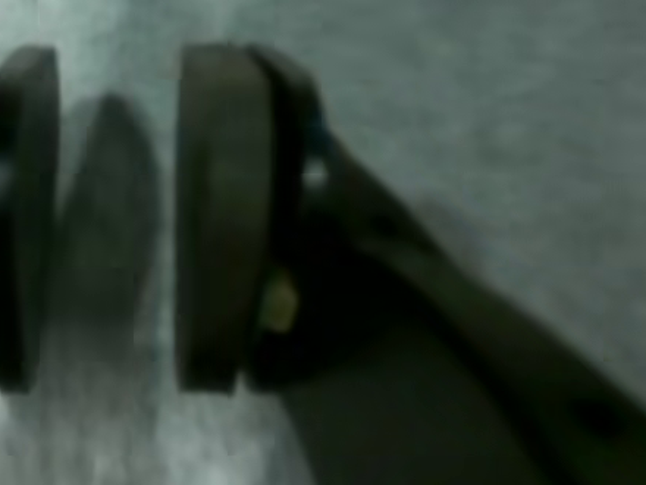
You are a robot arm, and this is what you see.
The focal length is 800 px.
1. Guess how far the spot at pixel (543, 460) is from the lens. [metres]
0.065 metres
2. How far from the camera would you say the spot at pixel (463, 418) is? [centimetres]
7.3 centimetres
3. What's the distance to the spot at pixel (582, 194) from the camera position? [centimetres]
16.0 centimetres
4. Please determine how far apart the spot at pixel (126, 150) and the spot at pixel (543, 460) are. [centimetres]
9.3 centimetres
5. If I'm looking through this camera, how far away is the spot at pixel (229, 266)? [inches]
3.7 inches
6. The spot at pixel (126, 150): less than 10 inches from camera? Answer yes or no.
yes
